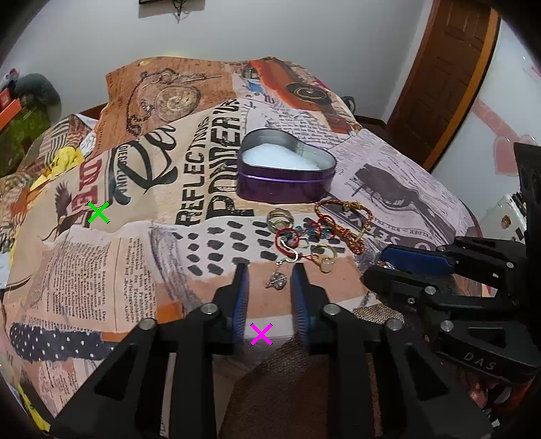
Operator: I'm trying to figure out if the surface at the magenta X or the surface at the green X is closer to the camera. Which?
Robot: the surface at the magenta X
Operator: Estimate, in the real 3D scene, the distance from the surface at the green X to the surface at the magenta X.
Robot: approximately 19.5 centimetres
